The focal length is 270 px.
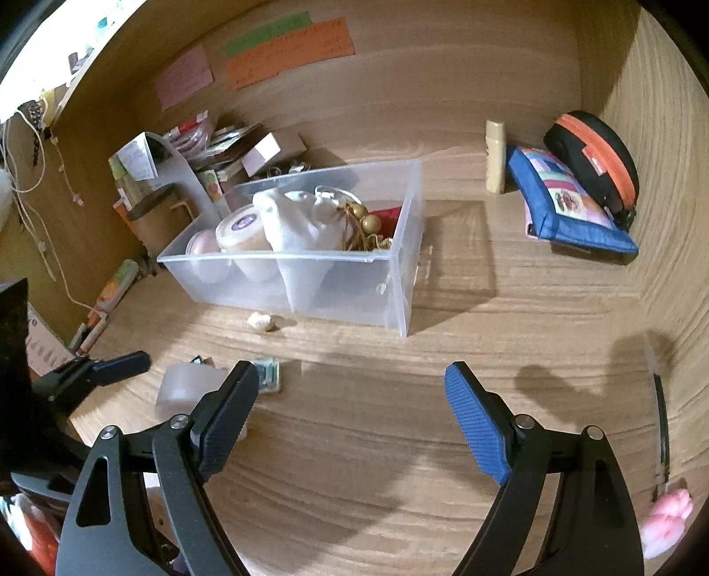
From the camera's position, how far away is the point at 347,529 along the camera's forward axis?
11.5 centimetres

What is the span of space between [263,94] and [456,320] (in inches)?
16.56

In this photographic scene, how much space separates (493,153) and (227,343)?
376 millimetres

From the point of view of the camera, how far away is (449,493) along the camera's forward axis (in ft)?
0.388

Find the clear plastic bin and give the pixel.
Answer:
(310,288)

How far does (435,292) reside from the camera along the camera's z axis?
0.228m

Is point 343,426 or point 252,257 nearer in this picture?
point 343,426

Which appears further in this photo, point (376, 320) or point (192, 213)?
point (192, 213)

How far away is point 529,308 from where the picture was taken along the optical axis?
0.192 m

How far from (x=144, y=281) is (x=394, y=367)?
1.440ft

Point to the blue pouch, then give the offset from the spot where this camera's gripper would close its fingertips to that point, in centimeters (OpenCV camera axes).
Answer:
(572,204), offset (20.6, -12.1, 5.4)

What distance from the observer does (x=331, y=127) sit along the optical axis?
1.179ft

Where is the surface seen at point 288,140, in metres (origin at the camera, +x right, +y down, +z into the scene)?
(-0.091, -0.227, 0.350)

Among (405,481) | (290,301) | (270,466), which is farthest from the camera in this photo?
(290,301)

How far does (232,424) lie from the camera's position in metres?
0.081

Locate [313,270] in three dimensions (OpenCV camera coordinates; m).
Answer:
(-0.025, -0.017, 0.183)

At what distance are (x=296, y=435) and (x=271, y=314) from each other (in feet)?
0.400

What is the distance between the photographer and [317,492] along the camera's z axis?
0.135 metres

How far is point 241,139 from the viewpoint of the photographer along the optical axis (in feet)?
1.140
